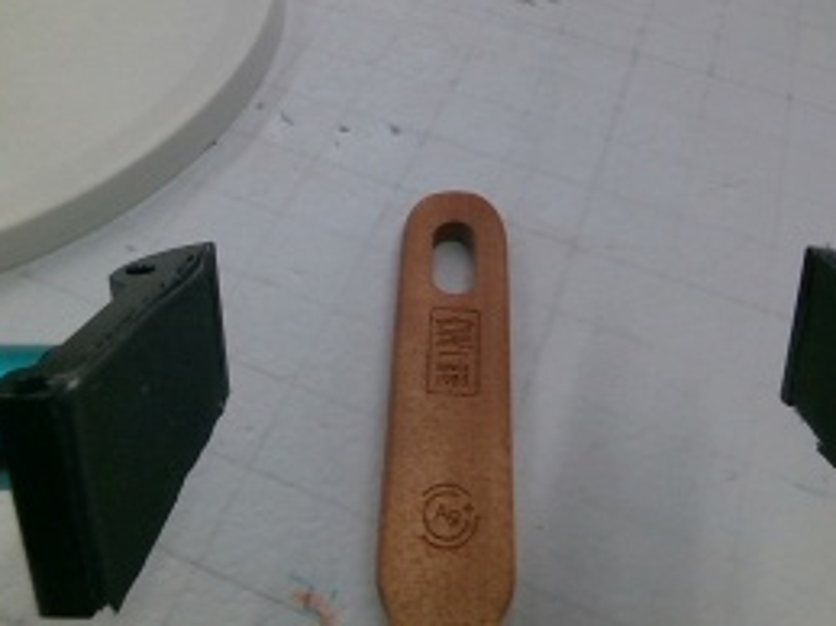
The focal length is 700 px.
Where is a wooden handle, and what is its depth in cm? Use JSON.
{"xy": [447, 543], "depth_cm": 12.6}
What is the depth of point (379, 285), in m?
0.166
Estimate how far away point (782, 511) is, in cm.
14.2
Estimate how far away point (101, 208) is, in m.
0.168
